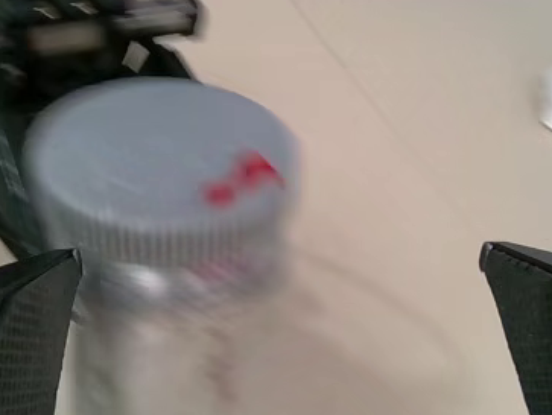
For this photo, is point (108, 25) or point (82, 227) closer to the camera?
Answer:
Point (82, 227)
Camera distance of point (163, 164)? (Unit: inches)
Answer:
4.3 inches
Any idea how far point (163, 164) is from point (108, 25)? (Unit: inches)
Answer:
2.7 inches
what depth is point (253, 113) at
(Unit: inches)
Answer:
5.0 inches
Depth reading at point (137, 414)? (Unit: inches)
Answer:
4.6 inches
Point (117, 310) — depth? (Unit: inches)
Answer:
4.2 inches
Check: point (84, 149) nearer than 2.5 inches to camera? Write 1 for yes and 0 for no.
Answer:
0
